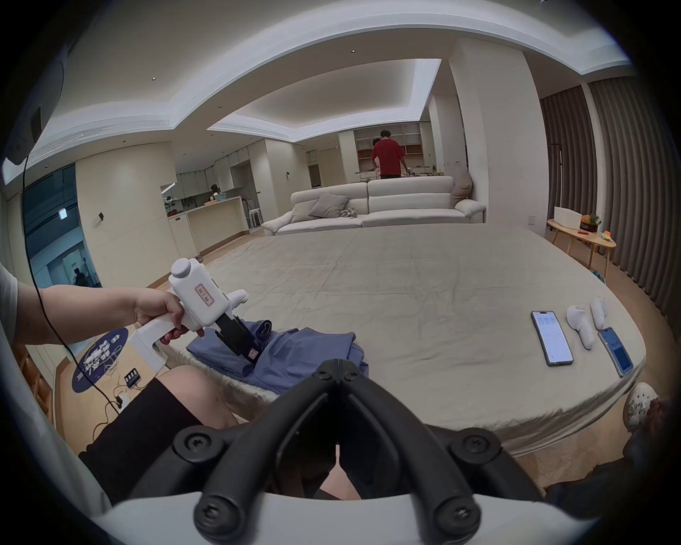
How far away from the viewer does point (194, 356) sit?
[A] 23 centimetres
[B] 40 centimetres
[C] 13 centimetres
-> [B] 40 centimetres
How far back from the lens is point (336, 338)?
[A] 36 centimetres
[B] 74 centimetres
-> [A] 36 centimetres
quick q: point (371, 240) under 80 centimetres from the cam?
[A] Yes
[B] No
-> [B] No
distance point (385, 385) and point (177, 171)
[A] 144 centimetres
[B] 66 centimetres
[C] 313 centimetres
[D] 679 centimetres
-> [D] 679 centimetres
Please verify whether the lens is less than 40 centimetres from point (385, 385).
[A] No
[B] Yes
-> [B] Yes
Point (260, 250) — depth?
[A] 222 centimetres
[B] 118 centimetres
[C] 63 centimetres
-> [B] 118 centimetres
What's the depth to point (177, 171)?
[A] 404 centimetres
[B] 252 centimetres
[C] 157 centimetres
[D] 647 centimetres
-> [A] 404 centimetres
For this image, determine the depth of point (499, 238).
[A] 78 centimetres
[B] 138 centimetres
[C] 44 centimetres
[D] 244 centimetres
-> [A] 78 centimetres
